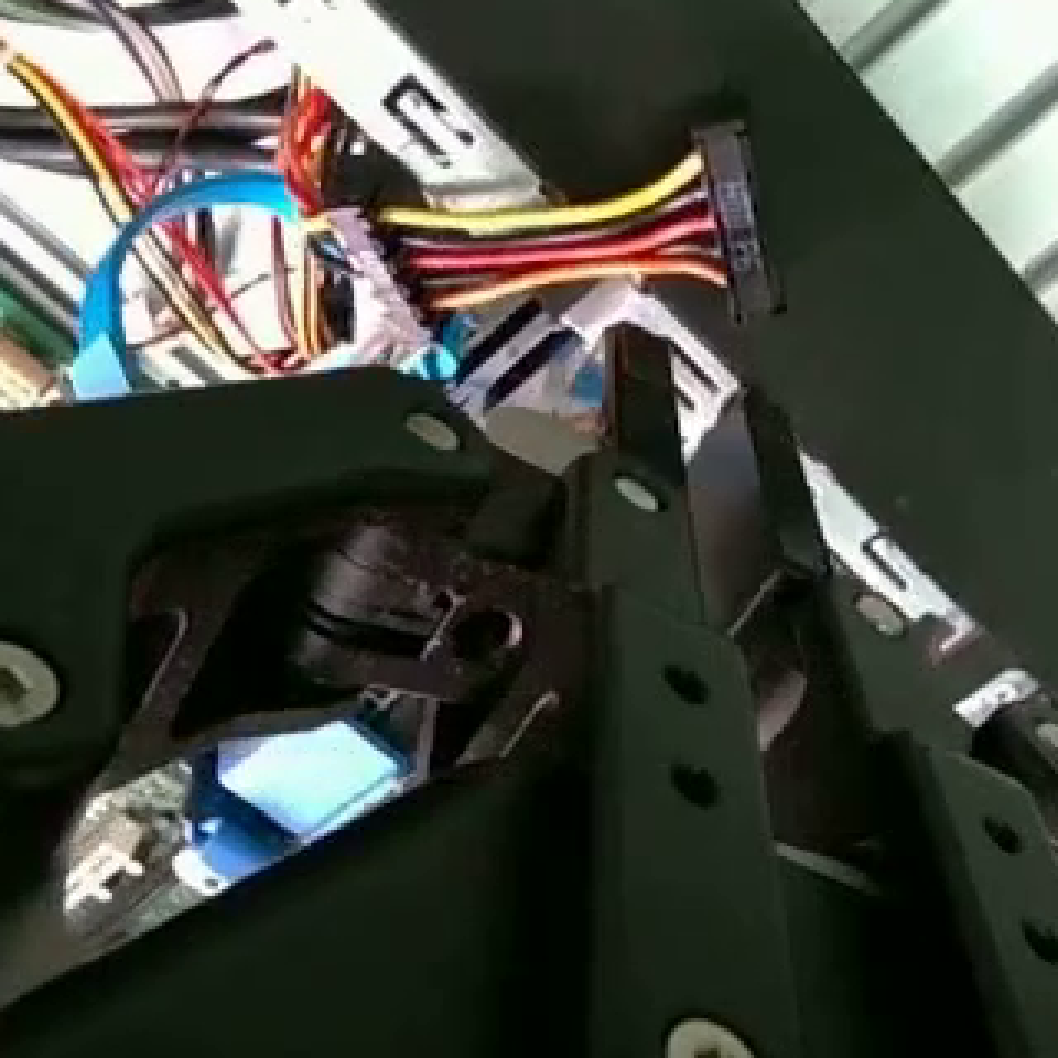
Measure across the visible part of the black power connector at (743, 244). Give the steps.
True size ≈ 2.3 cm
Endpoints: (719, 122), (758, 317)
Size in the image = √((758 − 719)² + (317 − 122)²) = 199 px
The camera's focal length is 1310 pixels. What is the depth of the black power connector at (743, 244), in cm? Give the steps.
Depth = focal length × true size / size in the image = 1310 × 2.3 / 199 = 15.1 cm
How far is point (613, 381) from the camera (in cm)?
14.8
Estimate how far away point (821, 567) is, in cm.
13.3
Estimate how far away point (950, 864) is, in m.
0.090
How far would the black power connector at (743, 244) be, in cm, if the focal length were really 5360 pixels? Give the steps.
Depth = focal length × true size / size in the image = 5360 × 2.3 / 199 = 61.9 cm
